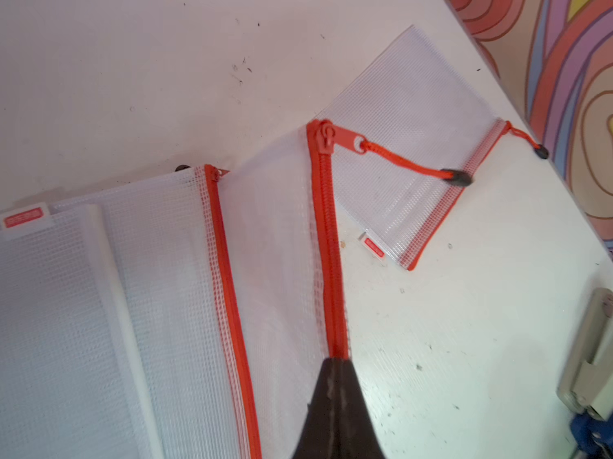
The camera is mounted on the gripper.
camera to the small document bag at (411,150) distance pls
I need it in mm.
From the lens, the small document bag at (411,150) is about 305 millimetres away.
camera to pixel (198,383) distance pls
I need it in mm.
From the lens, pixel (198,383) is about 230 millimetres away.
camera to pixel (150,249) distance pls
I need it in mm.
From the lens, pixel (150,249) is about 241 millimetres away.
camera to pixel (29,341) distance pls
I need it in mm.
From the lens, pixel (29,341) is about 218 millimetres away.
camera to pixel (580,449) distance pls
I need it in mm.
From the lens, pixel (580,449) is about 281 millimetres away.
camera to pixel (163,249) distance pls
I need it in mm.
From the lens, pixel (163,249) is about 243 millimetres away.
